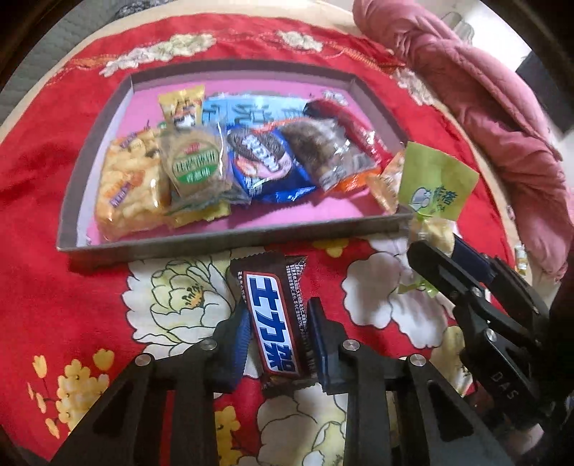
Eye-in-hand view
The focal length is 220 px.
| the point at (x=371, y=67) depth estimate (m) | 0.307 |
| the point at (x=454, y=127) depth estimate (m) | 0.311 |
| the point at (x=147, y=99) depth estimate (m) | 0.173 |
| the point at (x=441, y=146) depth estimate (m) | 0.265 |
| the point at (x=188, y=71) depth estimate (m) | 0.184 |
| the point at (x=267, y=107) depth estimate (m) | 0.198 |
